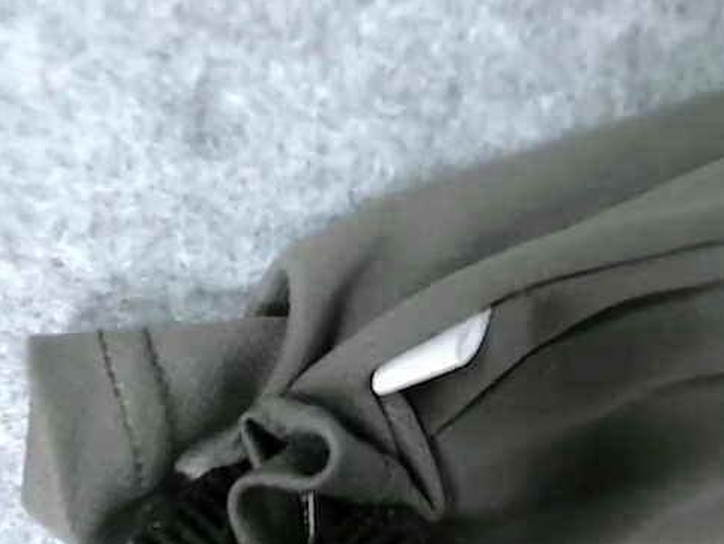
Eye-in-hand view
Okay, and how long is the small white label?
0.9in
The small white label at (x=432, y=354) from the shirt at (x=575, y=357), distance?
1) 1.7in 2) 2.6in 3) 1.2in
3
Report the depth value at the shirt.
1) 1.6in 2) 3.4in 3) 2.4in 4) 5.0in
4
